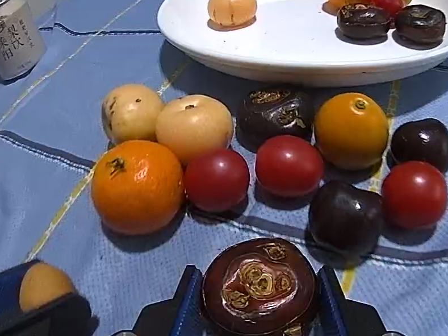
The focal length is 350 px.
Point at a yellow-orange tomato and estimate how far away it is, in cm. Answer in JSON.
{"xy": [351, 126], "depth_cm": 15.2}
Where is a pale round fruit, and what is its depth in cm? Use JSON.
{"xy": [196, 124], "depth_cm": 16.4}
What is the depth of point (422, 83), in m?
0.21
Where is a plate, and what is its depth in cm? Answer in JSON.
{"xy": [291, 44], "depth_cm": 24.4}
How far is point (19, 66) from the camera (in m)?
0.30
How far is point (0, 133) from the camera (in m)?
0.24
